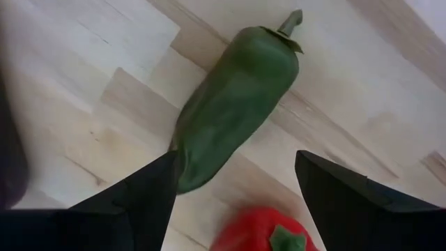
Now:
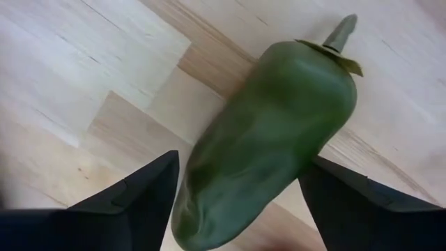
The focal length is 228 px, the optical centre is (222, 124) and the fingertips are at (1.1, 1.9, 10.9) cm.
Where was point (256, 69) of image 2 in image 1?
[227, 46]
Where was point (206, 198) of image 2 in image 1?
[190, 144]
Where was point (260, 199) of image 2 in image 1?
[230, 142]
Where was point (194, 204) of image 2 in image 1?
[181, 150]
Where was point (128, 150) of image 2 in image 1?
[130, 115]
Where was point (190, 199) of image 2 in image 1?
[178, 146]
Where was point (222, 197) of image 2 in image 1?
[202, 143]
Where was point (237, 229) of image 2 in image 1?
[214, 169]
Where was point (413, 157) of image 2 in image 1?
[355, 121]
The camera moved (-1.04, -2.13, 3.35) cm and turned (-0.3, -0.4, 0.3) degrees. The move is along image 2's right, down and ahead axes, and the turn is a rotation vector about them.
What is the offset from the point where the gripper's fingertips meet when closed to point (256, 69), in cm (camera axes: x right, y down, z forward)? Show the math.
Same point in image 1: (227, 46)
Lens distortion: small
Without the rotation = (227, 46) rotated by (0.3, 0.4, -0.3) degrees = (228, 45)
Parallax in x = 228 − 256 = -28 px
Pixels from centre = 228 − 222 = 6 px
Depth = (focal length × move right − pixels from centre × move ahead) / parallax = (228 × (-1.04) − 6 × 3.35) / (-28) = (-237.12 − 20.1) / (-28) = -257.22 / (-28) = 9.2 cm
Right of the camera = (x − centre x) × depth / focal length = (256 − 222) × 9.2 / 228 = 1.4 cm
Down from the camera = (y − centre y) × depth / focal length = (69 − 124) × 9.2 / 228 = -2.2 cm
From the fingertips = (right, down, depth) − fingertips = (1.4, -2.2, 9.2) − (1.1, 1.9, 10.9) = (0.3, -4.1, -1.7) cm
Between the fingers? no
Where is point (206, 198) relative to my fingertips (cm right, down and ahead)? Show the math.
Same point in image 1: (190, 144)
Lens distortion: small
Without the rotation = (190, 144) rotated by (0.3, 0.4, -0.3) degrees = (192, 143)
Parallax in y = 143 − 198 = -55 px
Pixels from centre = 143 − 124 = 19 px
Depth = (focal length × move down − pixels from centre × move ahead) / parallax = (228 × (-2.13) − 19 × 3.35) / (-55) = (-485.64 − 63.65) / (-55) = -549.29 / (-55) = 10.0 cm
Right of the camera = (x − centre x) × depth / focal length = (206 − 222) × 10.0 / 228 = -0.7 cm
Down from the camera = (y − centre y) × depth / focal length = (198 − 124) × 10.0 / 228 = 3.2 cm
From the fingertips = (right, down, depth) − fingertips = (-0.7, 3.2, 10.0) − (1.1, 1.9, 10.9) = (-1.8, 1.3, -0.9) cm
Between the fingers? maybe
